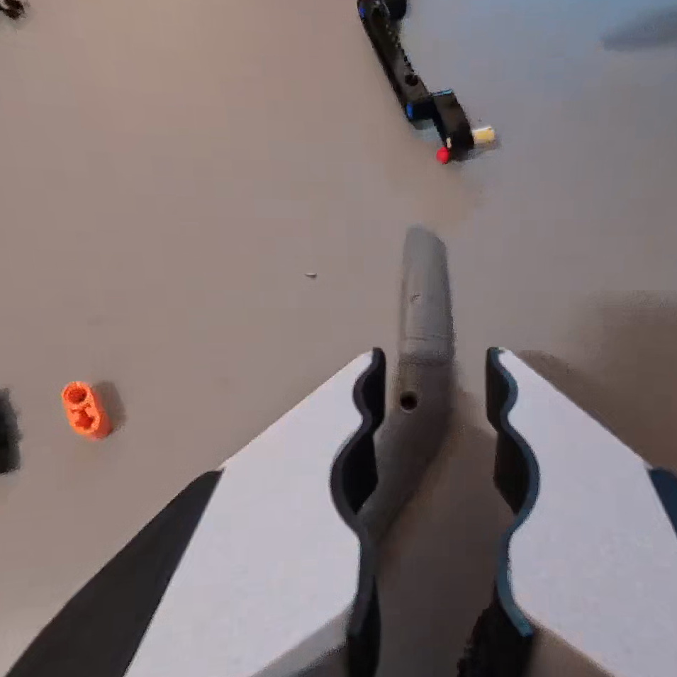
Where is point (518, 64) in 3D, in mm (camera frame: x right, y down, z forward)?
(70, -100, 220)

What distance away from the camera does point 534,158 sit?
20.4cm

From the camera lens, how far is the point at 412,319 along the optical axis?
181 millimetres

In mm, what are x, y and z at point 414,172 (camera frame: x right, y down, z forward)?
(28, -55, 203)

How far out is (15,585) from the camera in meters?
0.158

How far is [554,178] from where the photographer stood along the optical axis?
0.659ft

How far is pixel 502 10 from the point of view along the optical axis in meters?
0.230

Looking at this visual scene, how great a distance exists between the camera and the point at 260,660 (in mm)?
63

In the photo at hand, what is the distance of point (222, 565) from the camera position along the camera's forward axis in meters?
0.078

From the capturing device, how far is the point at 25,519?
0.164 meters

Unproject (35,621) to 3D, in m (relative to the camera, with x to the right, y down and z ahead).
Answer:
(-0.076, 0.074, 0.154)

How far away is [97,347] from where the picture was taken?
0.182 m
